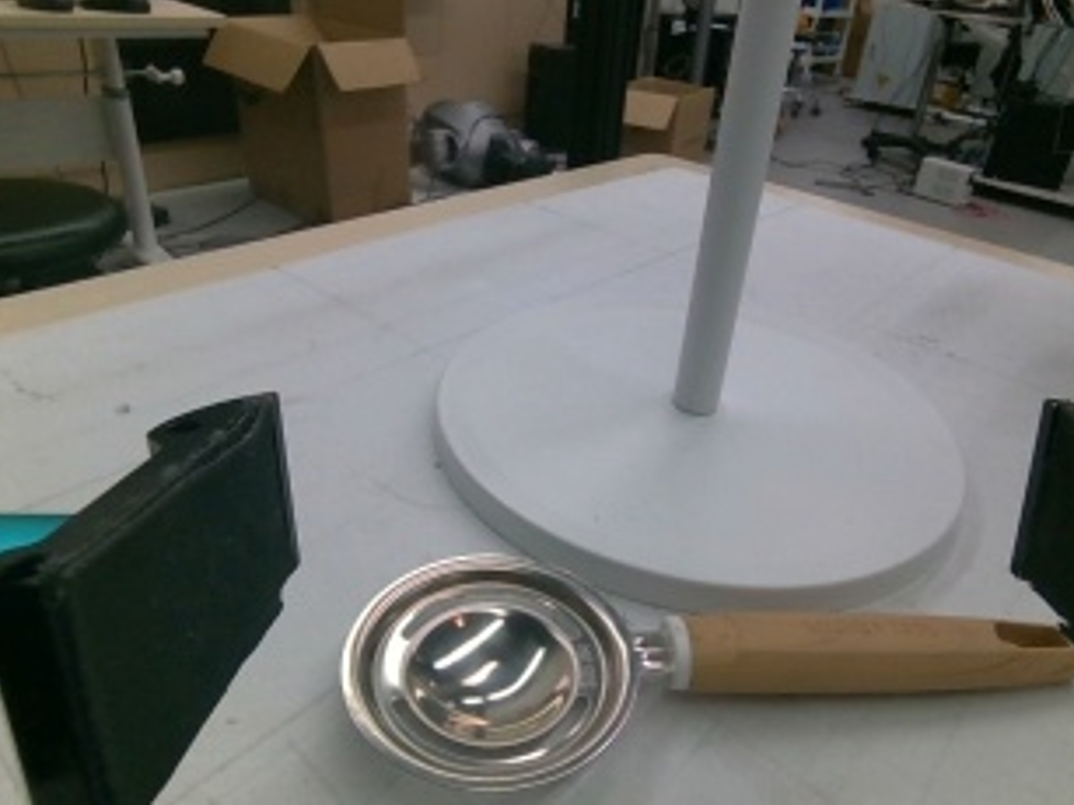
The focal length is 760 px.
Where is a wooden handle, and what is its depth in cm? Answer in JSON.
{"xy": [760, 652], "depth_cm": 19.4}
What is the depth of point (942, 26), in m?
3.561
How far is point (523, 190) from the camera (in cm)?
63.1
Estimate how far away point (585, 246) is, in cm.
49.4
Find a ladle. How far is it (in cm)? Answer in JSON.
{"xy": [491, 659], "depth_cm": 19.5}
